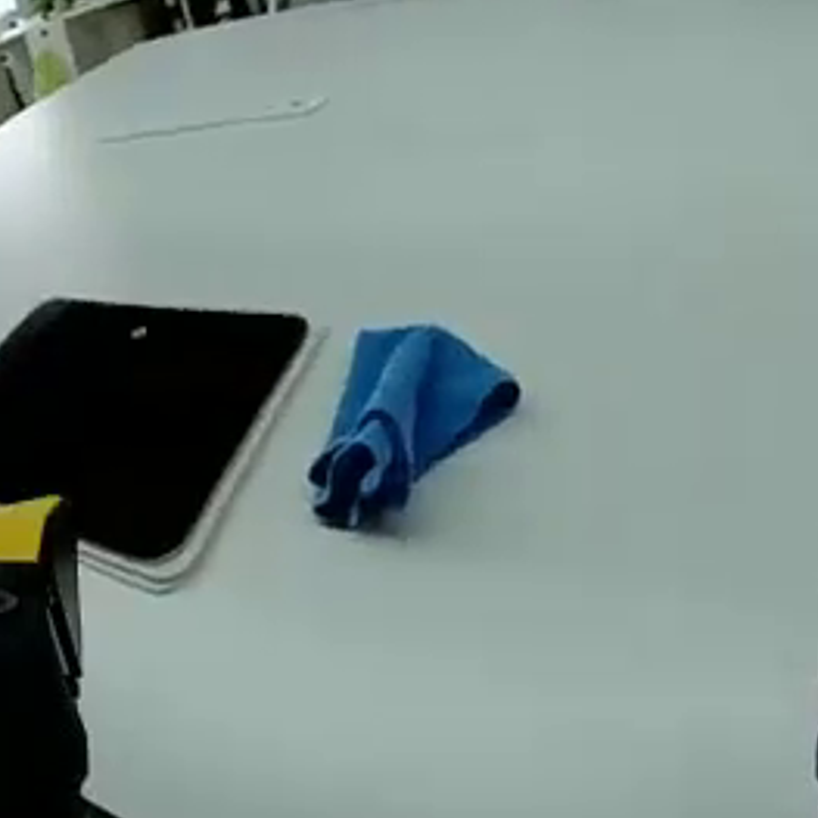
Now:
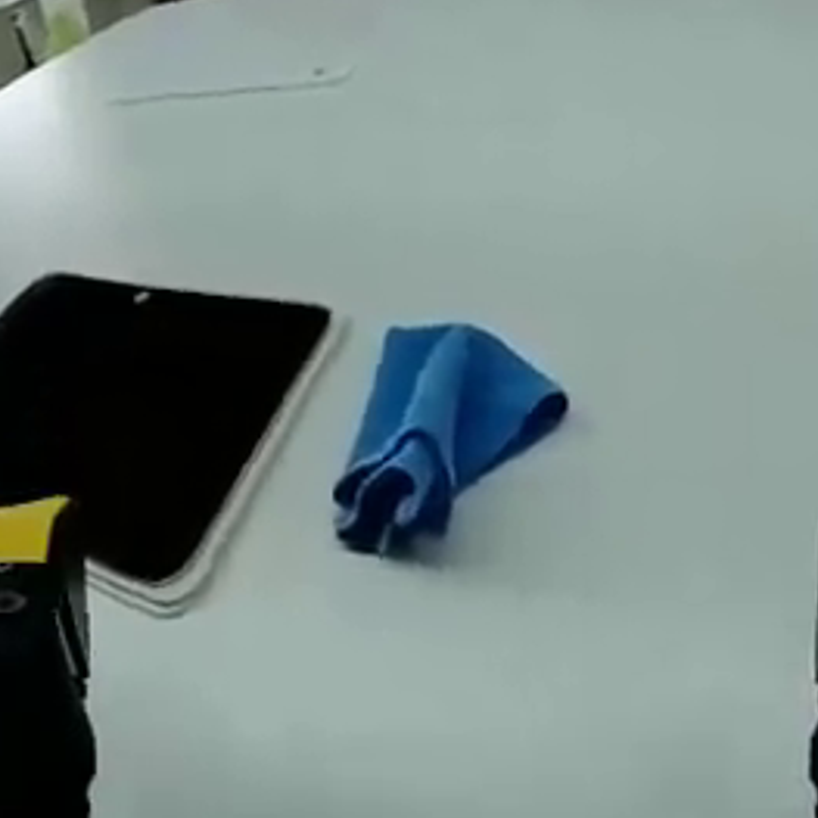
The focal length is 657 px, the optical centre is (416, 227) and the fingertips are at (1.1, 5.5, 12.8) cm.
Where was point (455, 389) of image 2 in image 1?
[416, 380]
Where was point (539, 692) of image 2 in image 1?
[499, 649]
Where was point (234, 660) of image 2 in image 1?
[223, 628]
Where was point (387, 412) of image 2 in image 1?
[355, 402]
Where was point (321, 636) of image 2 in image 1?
[301, 603]
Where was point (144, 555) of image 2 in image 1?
[140, 538]
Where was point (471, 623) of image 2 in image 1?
[436, 594]
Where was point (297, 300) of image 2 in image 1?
[276, 311]
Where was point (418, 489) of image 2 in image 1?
[379, 464]
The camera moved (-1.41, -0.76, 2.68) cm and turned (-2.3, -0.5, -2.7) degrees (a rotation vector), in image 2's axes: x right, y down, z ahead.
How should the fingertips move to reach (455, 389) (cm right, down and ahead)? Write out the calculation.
In image 1: (416, 380)
Lens distortion: small
Corrected for the turn = (416, 380) rotated by (2.3, 0.5, 2.7) degrees = (415, 352)
Disparity in x = 415 - 455 = -40 px
Pixels from centre = 415 - 416 = -1 px
Depth = (focal length × move right - pixels from centre × move ahead) / disparity = (657 × (-1.41) - (-1) × 2.68) / (-40) = (-926.37 - (-2.68)) / (-40) = -923.69 / (-40) = 23.1 cm
Right of the camera = (x - centre x) × depth / focal length = (455 - 416) × 23.1 / 657 = 1.4 cm
Down from the camera = (y - centre y) × depth / focal length = (389 - 227) × 23.1 / 657 = 5.7 cm
Offset = (right, down, depth) - fingertips = (1.4, 5.7, 23.1) - (1.1, 5.5, 12.8) = (0.3, 0.2, 10.3) cm
Would the fingertips close on that exact spot? no
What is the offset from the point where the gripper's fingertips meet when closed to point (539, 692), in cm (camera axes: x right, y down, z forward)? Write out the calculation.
In image 1: (499, 649)
Lens distortion: too large to triangulate
Depth by eye ≈ 15.5 cm
Right of the camera ≈ 3.6 cm
Down from the camera ≈ 13.6 cm
Offset = (right, down, depth) - fingertips = (3.6, 13.6, 15.5) - (1.1, 5.5, 12.8) = (2.5, 8.1, 2.7) cm
Would the fingertips close on that exact spot? no
